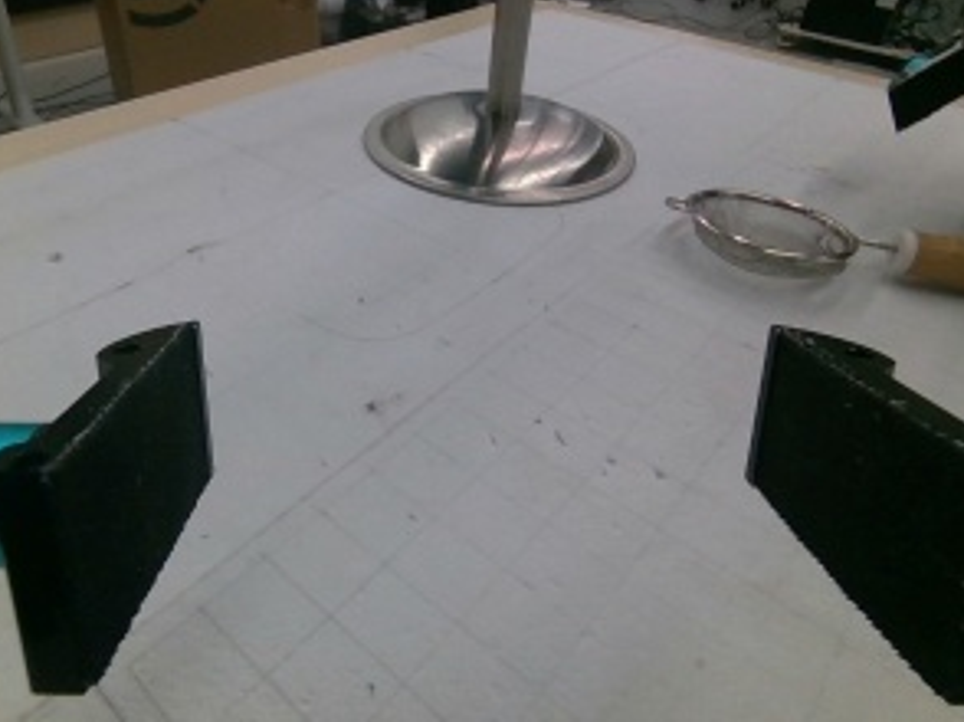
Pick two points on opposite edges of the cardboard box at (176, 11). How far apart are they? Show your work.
Physical size ≈ 53.4 cm
Endpoints: (100, 17), (316, 2)
Size in the image = sqrt((316 - 100)^2 + (17 - 2)^2) = 217 px
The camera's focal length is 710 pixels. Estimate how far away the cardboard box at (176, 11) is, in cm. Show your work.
Distance = focal length * physical size / size in the image = 710 * 53.4 / 217 = 174.7 cm
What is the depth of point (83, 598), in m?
0.07
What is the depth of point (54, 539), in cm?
6.8
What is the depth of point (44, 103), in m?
2.04
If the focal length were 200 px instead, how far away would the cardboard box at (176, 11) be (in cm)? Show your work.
Distance = focal length * physical size / size in the image = 200 * 53.4 / 217 = 49.2 cm
